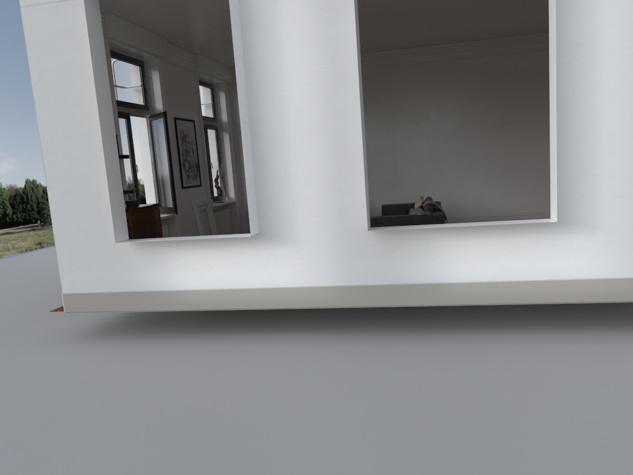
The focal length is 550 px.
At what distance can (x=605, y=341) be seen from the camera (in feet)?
18.4

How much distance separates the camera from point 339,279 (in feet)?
20.2

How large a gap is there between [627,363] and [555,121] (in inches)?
92.3

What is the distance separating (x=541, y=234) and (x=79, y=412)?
15.6ft

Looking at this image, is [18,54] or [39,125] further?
[18,54]

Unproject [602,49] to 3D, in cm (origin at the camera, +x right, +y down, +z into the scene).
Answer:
(275, -193, 528)

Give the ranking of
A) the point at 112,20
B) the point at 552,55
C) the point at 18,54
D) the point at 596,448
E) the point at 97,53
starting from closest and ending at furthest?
the point at 596,448, the point at 552,55, the point at 97,53, the point at 112,20, the point at 18,54

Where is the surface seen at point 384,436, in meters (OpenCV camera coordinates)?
(0.50, 1.37, 4.01)

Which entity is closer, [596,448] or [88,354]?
[596,448]

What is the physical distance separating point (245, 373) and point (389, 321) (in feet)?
7.07

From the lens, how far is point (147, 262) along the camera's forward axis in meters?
6.59

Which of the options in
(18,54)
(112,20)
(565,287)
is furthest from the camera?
(18,54)

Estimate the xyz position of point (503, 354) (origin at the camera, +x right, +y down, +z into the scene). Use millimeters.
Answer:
(1867, 1044, 5472)

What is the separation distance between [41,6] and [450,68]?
27.7 feet

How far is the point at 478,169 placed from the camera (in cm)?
1224

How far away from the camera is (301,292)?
627cm

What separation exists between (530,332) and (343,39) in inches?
148

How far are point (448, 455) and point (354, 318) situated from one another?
3.48 m

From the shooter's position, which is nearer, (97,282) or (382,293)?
(382,293)

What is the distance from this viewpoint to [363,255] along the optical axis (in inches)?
239

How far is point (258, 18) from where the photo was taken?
5867 millimetres

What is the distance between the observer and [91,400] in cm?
508

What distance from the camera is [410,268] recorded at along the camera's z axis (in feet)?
19.6
